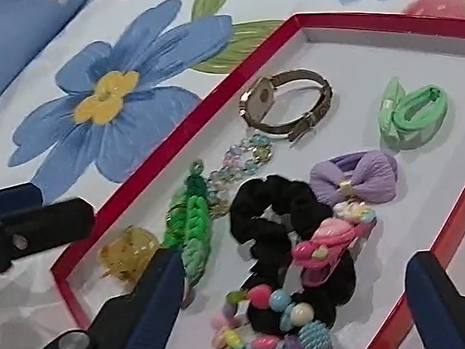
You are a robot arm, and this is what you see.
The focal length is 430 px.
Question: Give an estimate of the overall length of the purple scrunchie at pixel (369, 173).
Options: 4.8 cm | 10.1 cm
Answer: 4.8 cm

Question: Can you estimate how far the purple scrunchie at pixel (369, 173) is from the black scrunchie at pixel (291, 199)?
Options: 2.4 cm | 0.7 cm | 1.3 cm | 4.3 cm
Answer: 4.3 cm

